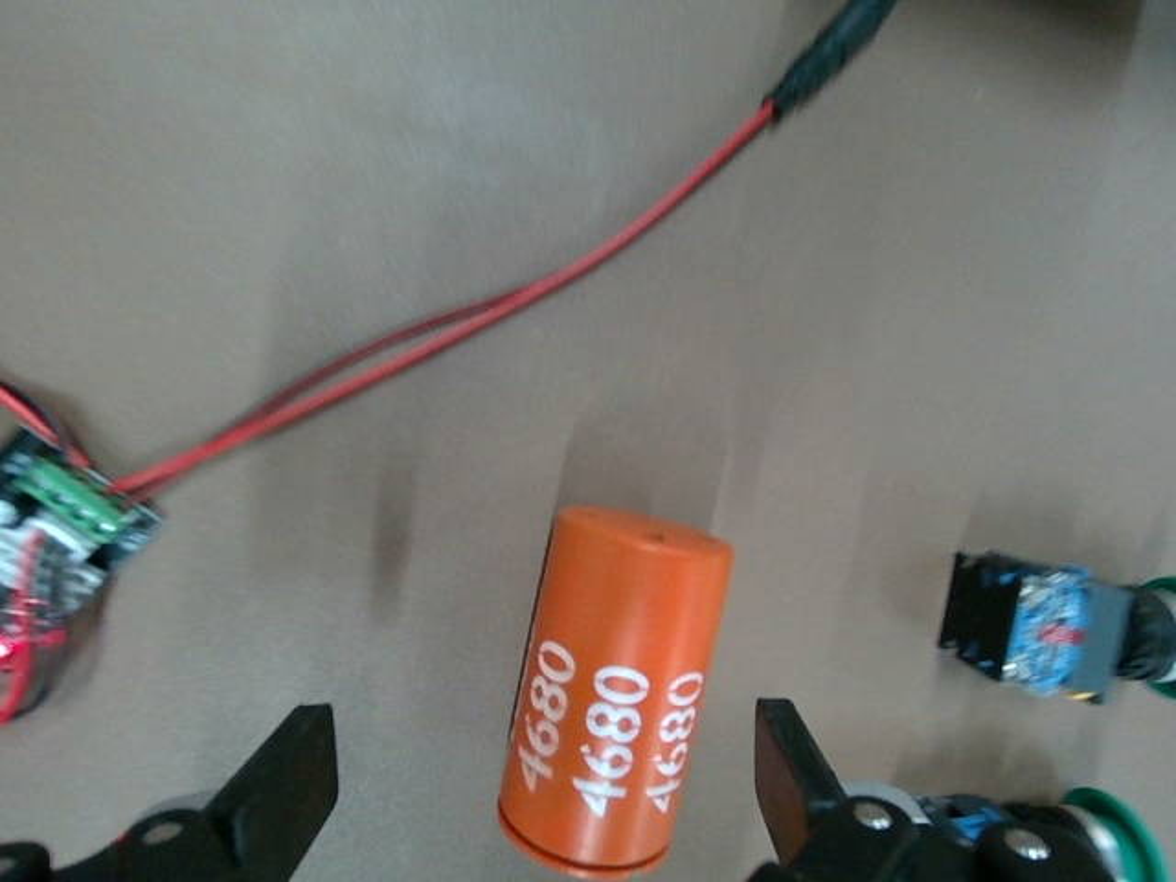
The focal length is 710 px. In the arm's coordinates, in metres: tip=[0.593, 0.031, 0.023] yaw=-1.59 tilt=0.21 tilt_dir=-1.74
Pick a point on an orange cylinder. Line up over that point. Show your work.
Orange cylinder: at (616, 706)
Where the gripper would land: (549, 718)
Error right in the picture ≈ 0.014 m
Error up in the picture ≈ 0.004 m
Picture right, in the arm's axes = (cos(yaw), sin(yaw)) = (cos(-1.59), sin(-1.59)) = (-0.019, -1.000)
Picture up, in the arm's axes = (-sin(yaw), cos(yaw)) = (1.000, -0.019)
Move = error right × picture right + error up × picture up = 0.014 × (-0.019, -1.000) + 0.004 × (1.000, -0.019) = (0.004, -0.014) m
New position = tip + move = (0.593, 0.031) + (0.004, -0.014) = (0.597, 0.017) m
Distance to move = √(0.004² + (-0.014)²) = 0.015 m
Lined up before moving (within 0.02 m)? 0.015 < 0.02, so yes
